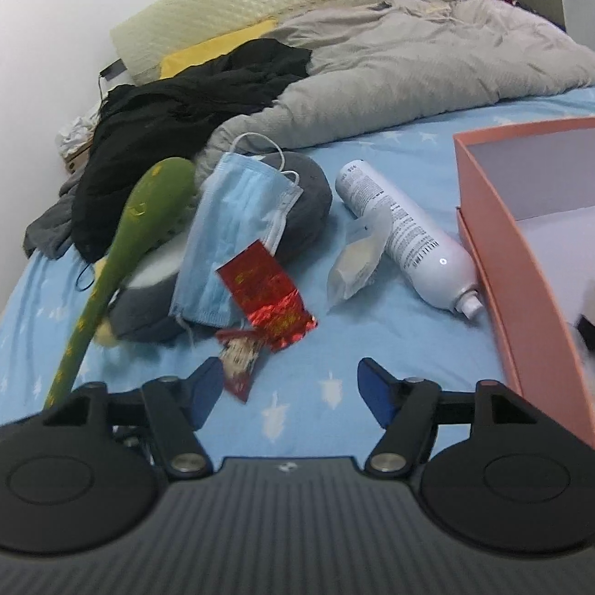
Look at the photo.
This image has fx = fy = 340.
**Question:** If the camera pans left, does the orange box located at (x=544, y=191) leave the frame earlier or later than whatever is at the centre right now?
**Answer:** Earlier.

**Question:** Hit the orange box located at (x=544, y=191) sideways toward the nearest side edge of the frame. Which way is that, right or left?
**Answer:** Right.

